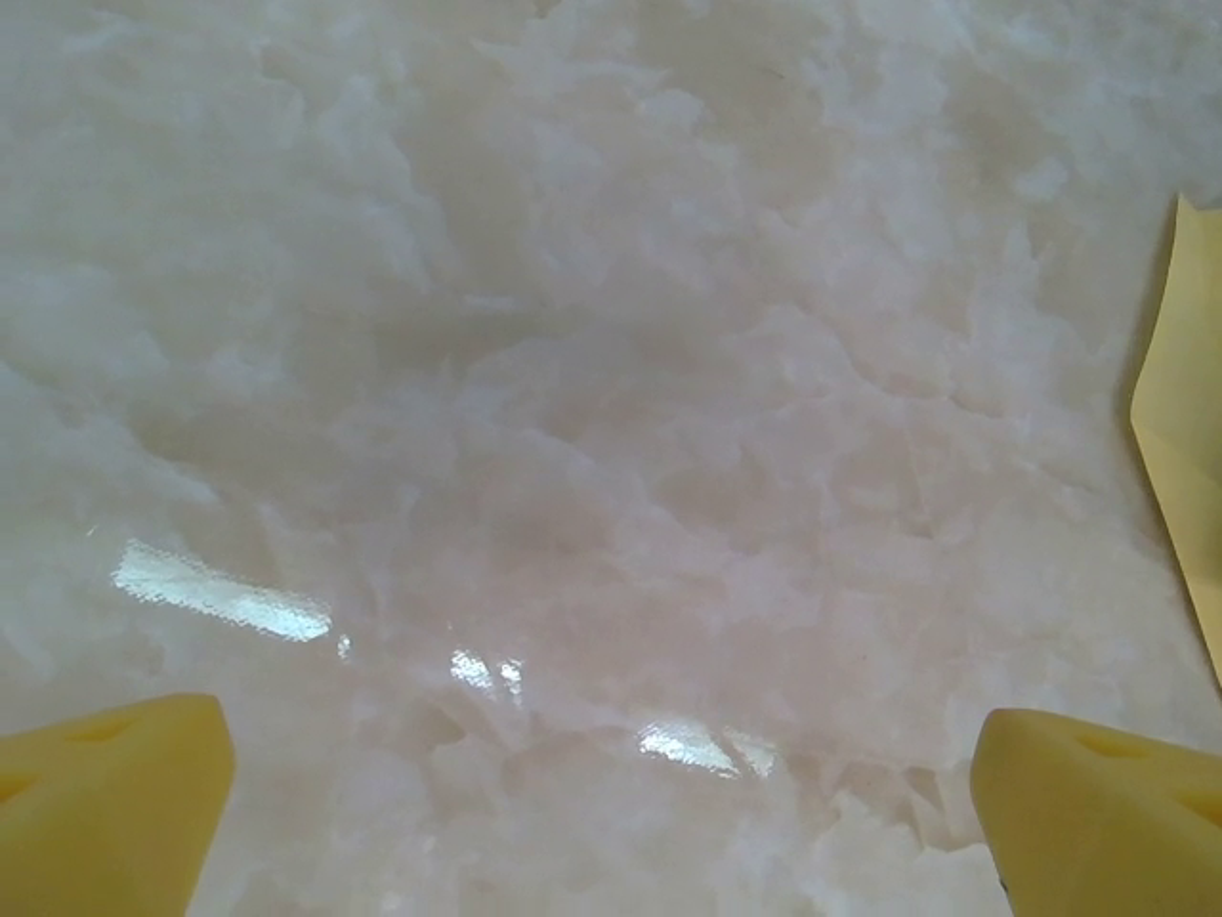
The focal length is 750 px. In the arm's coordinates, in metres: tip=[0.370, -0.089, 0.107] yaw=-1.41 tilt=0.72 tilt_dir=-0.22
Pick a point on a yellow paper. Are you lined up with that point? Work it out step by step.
Yellow paper: pixel (1177, 400)
Where the gripper would land if it went straight down: (485, 680)
Error right in the image ≈ 0.230 m
Error up in the image ≈ 0.087 m
Image right, in the arm's axes = (cos(yaw), sin(yaw)) = (cos(-1.41), sin(-1.41)) = (0.160, -0.987)
Image up, in the arm's axes = (-sin(yaw), cos(yaw)) = (0.987, 0.160)
Move = error right × image right + error up × image up = 0.230 × (0.160, -0.987) + 0.087 × (0.987, 0.160) = (0.123, -0.213) m
Goal = tip + move = (0.370, -0.089) + (0.123, -0.213) = (0.493, -0.302) m
Distance to move = √(0.123² + (-0.213)²) = 0.246 m
Lined up (within 0.02 m)? 0.246 ≥ 0.02, so no
